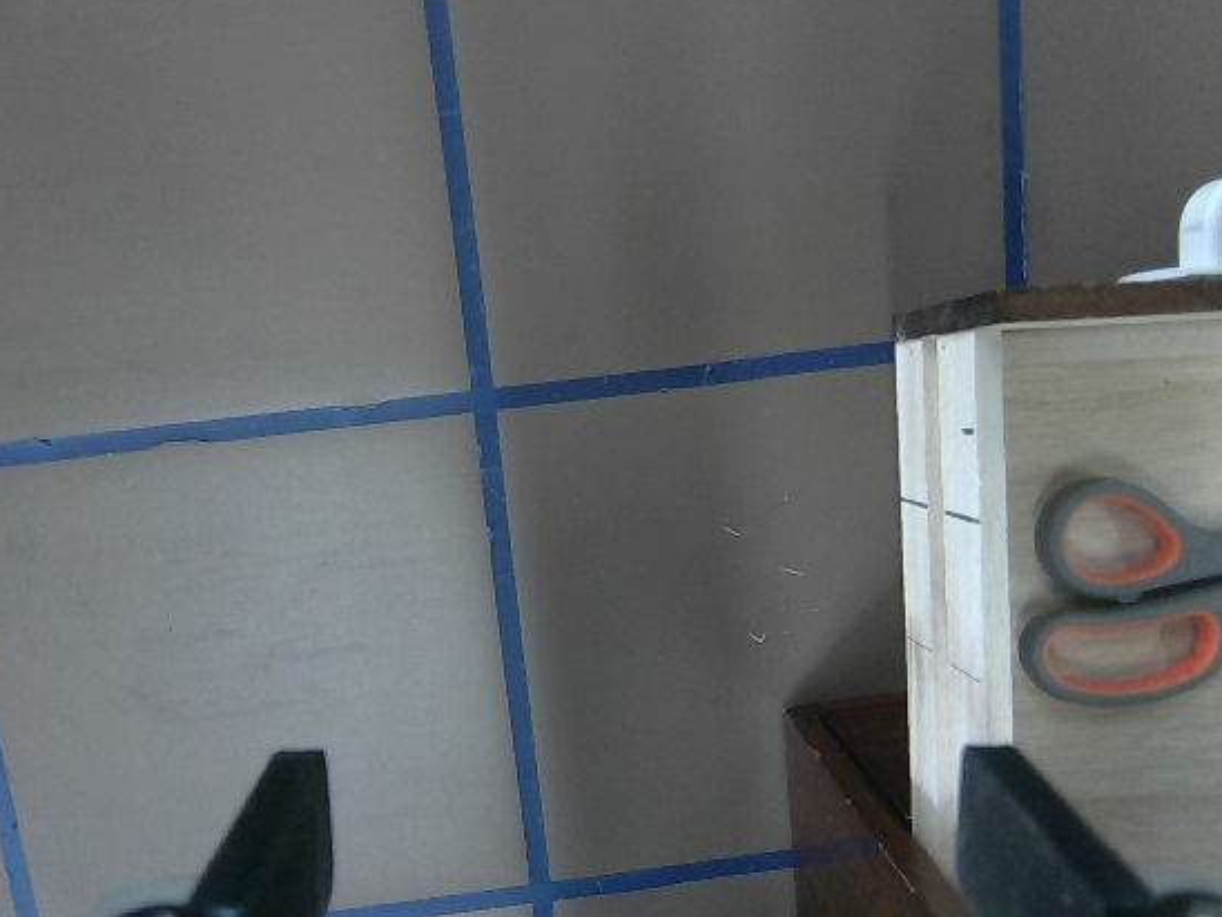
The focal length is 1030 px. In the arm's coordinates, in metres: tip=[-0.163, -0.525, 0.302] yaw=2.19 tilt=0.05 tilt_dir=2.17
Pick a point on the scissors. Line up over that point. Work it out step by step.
Scissors: at (1182, 583)
Going straight down, the gripper lands at: (551, 530)
Offset right in the image ≈ 0.212 m
Offset up in the image ≈ -0.004 m
Image right, in the arm's axes = (cos(yaw), sin(yaw)) = (cos(2.19), sin(2.19)) = (-0.580, 0.814)
Image up, in the arm's axes = (-sin(yaw), cos(yaw)) = (-0.814, -0.580)
Move = offset right · image right + offset up · image up = 0.212 · (-0.580, 0.814) + (-0.004) · (-0.814, -0.580) = (-0.120, 0.175) m
Target = tip + move = (-0.163, -0.525) + (-0.120, 0.175) = (-0.283, -0.350) m
Distance to move = √((-0.120)² + 0.175²) = 0.212 m
Lined up to begin with (within 0.02 m)? 0.212 ≥ 0.02, so no
